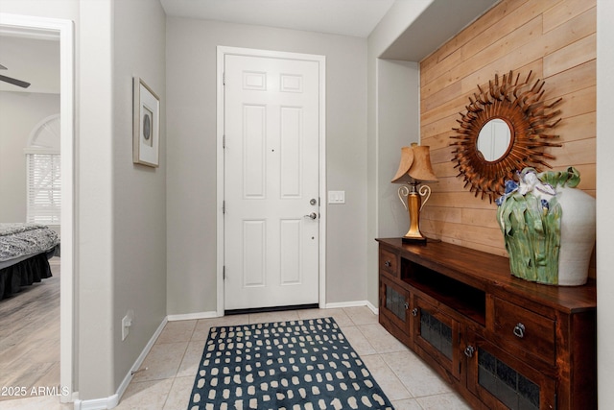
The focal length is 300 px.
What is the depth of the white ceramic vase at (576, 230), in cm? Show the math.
Edges: (576, 188), (576, 286)
True span ~ 38.6 cm
Span in the image = 286 - 188 = 98 px
Distance from the camera = focal length * true span / span in the image = 300 * 38.6 / 98 = 118.2 cm
